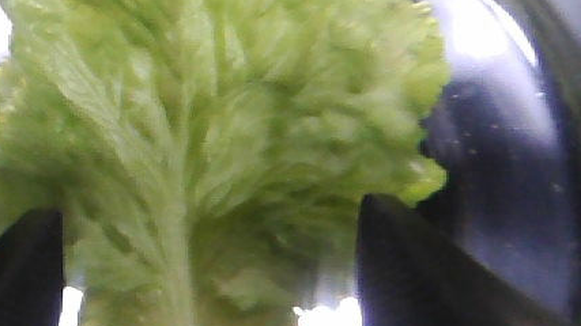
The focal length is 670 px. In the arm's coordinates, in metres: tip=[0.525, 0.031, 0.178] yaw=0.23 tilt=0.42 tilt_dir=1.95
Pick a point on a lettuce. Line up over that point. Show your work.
Lettuce: pixel (214, 78)
Where the gripper would land: (206, 236)
Error right in the image: about 0.001 m
Error up in the image: about 0.030 m
Image right, in the arm's axes = (cos(yaw), sin(yaw)) = (cos(0.23), sin(0.23)) = (0.974, 0.228)
Image up, in the arm's axes = (-sin(yaw), cos(yaw)) = (-0.228, 0.974)
Move = error right * image right + error up * image up = 0.001 * (0.974, 0.228) + 0.030 * (-0.228, 0.974) = (-0.006, 0.029) m
New position = tip + move = (0.525, 0.031) + (-0.006, 0.029) = (0.519, 0.060) m
Length of the move = sqrt((-0.006)^2 + 0.029^2) = 0.030 m
Already lined up (within 0.02 m)? 0.030 >= 0.02, so no
